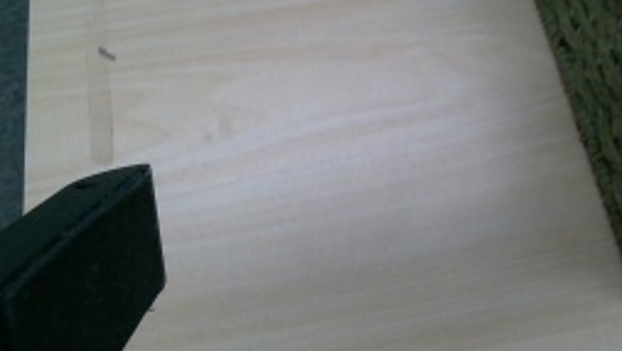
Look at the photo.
please estimate depth for pixel (188, 148)
I need it in inches.
It's roughly 9.2 inches from the lens.
Not the pixel distance, the real one: how far is pixel (168, 136) from pixel (384, 244)? I need it in inches.
Roughly 4.0 inches.
In this picture, how far from the camera is pixel (581, 146)? I need it in inches.
I'd say 8.3 inches.
